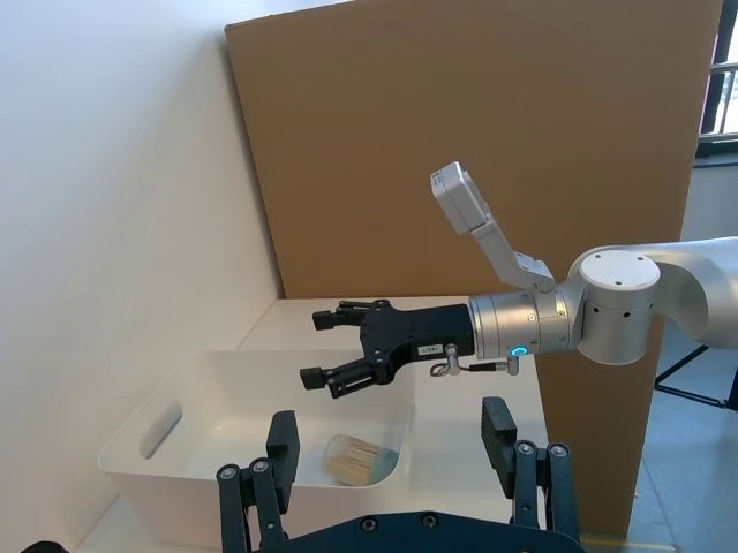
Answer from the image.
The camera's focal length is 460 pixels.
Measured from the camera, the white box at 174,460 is 52.8 cm away.
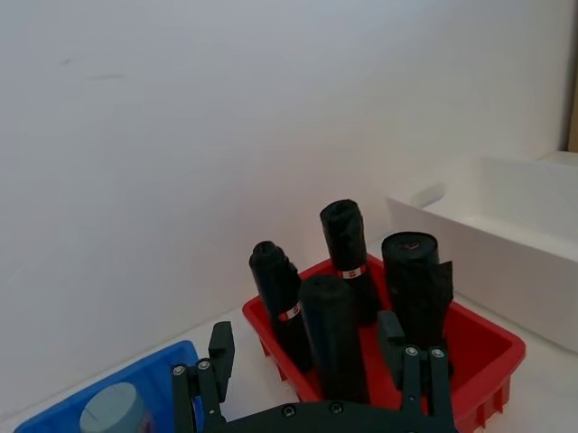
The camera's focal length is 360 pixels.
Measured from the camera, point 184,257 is 47.2 cm away.
